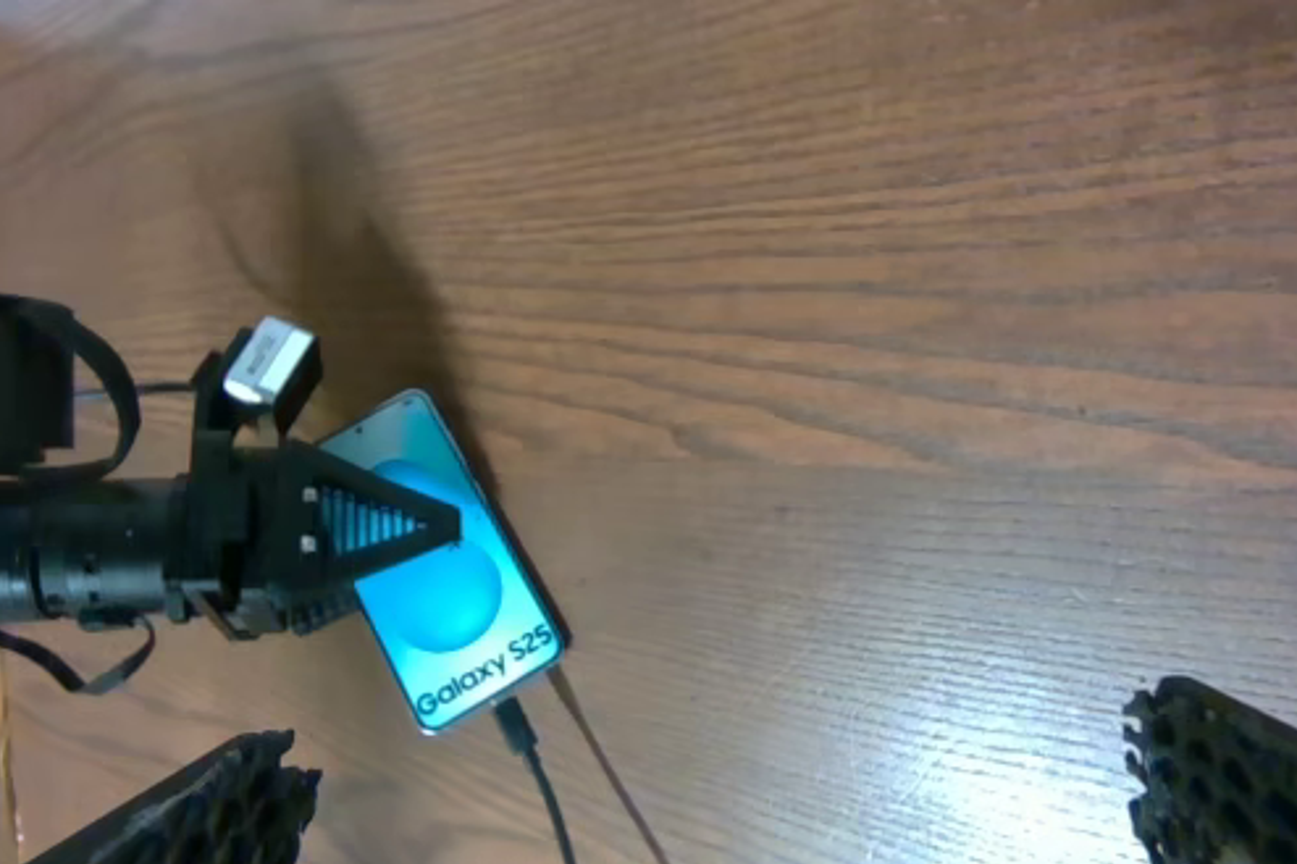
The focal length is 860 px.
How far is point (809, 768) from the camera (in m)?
0.310
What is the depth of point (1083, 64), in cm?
24.1
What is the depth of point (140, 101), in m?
0.545
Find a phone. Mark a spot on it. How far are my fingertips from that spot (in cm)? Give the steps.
Where the fingertips would meet: at (680, 781), depth ≈ 9.5 cm
Phone: at (460, 613), depth ≈ 37.1 cm
Ahead = object depth - fingertip depth = 37.1 - 9.5 = 27.6 cm
Right of the fingertips ≈ -9.6 cm
Down from the fingertips ≈ 2.8 cm
Distance = √(ahead² + right² + down²) = √(27.6² + (-9.6)² + 2.8²) = 29.4 cm
